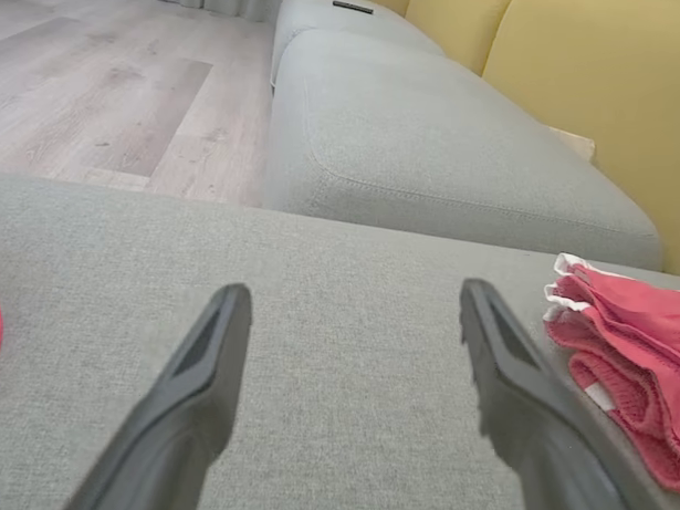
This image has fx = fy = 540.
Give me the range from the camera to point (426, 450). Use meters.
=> About 0.262 m.
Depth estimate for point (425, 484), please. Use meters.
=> About 0.246 m.
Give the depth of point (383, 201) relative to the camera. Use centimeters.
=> About 68.2 cm.
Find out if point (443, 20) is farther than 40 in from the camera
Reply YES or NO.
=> YES.
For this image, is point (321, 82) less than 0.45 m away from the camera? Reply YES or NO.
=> NO.
